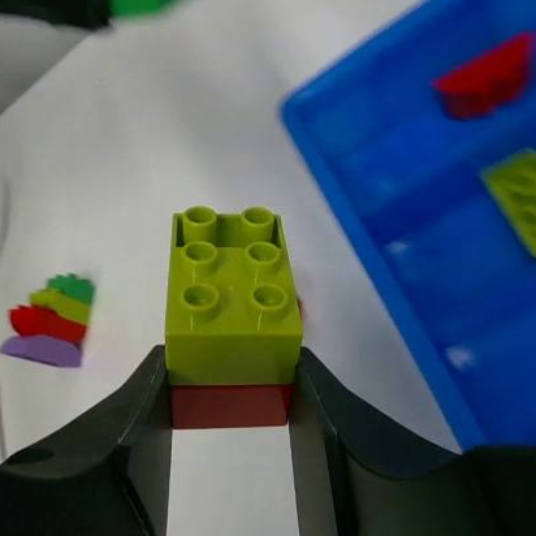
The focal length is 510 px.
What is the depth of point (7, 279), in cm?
55.2
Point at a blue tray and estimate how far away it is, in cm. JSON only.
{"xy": [528, 349], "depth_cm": 28.7}
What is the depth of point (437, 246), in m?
0.332
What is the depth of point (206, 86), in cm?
49.8
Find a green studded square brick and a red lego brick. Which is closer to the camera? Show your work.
Green studded square brick: pixel (234, 323), depth ~ 11.9 cm
Red lego brick: pixel (491, 80), depth ~ 31.9 cm
Compare the depths: 11.9 < 31.9
Closer: green studded square brick
